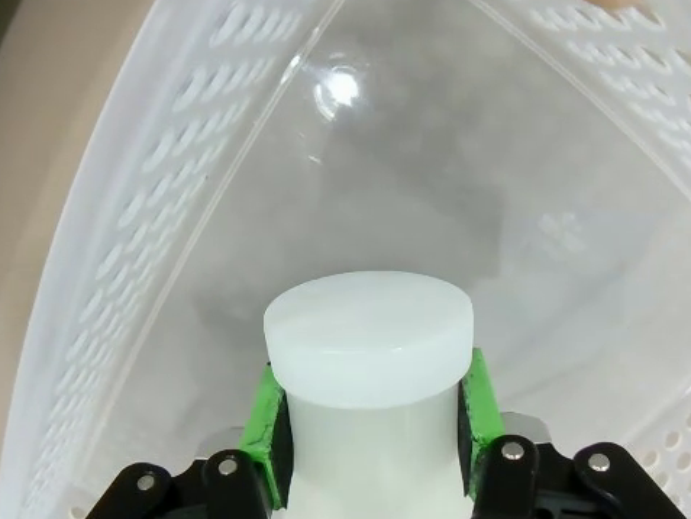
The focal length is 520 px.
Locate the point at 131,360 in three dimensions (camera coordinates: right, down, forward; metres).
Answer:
(-0.078, 0.036, 0.179)

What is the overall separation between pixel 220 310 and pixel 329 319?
5.6 centimetres

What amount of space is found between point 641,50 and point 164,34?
8.5 centimetres

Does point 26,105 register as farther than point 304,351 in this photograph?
Yes

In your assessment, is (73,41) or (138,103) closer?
(138,103)

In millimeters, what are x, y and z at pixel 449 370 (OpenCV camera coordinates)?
(24, 26, 119)

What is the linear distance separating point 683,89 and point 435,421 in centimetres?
9.2

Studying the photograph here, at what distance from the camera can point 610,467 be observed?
9.1 centimetres

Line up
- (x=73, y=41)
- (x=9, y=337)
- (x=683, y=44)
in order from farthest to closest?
(x=9, y=337) → (x=73, y=41) → (x=683, y=44)

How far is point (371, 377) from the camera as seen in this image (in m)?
0.114

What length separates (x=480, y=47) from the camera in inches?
4.96

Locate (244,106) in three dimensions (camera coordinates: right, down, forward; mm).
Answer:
(-27, -41, 135)

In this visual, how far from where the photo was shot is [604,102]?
129 millimetres

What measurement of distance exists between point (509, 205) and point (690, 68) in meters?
0.076

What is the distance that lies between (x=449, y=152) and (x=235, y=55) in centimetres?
6.6

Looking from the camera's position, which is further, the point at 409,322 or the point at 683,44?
the point at 409,322

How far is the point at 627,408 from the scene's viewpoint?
17.8 cm

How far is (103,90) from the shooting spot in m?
0.138

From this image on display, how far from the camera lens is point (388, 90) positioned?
13.3 centimetres

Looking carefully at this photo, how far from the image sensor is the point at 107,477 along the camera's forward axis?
0.213 meters

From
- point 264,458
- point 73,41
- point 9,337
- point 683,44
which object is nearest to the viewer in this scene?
point 683,44

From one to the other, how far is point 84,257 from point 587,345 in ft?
0.511

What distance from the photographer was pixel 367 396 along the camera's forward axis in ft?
0.378
